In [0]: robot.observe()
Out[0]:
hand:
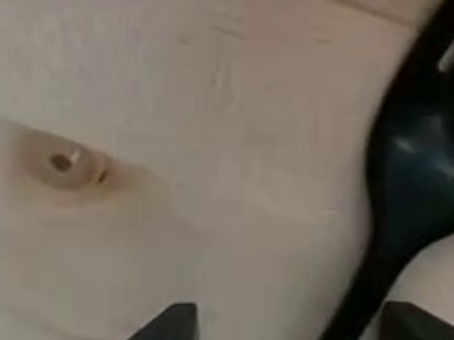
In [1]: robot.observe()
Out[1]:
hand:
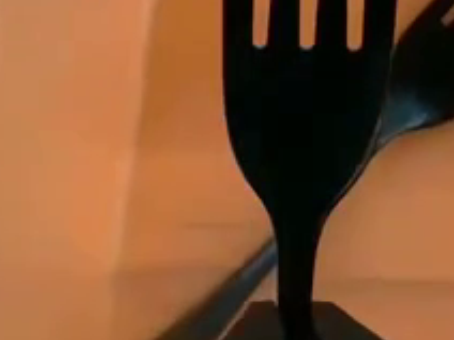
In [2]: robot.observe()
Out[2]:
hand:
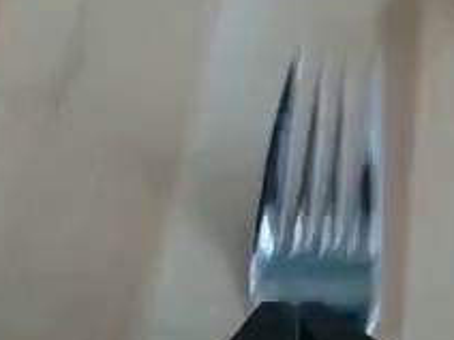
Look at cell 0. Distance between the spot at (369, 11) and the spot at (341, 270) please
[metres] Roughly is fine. 0.04
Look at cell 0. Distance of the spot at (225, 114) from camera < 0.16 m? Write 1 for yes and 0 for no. 1
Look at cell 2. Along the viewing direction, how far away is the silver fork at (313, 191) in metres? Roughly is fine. 0.13
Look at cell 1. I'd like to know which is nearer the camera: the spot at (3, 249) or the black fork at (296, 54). black fork at (296, 54)
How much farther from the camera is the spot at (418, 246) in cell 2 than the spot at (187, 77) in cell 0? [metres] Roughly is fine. 0.03
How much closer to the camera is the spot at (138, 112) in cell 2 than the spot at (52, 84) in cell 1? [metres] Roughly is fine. 0.05
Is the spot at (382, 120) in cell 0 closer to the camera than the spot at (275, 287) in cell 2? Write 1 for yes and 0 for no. 1
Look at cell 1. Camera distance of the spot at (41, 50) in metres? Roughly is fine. 0.19
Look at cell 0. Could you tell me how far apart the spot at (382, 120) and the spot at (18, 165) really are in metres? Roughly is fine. 0.05
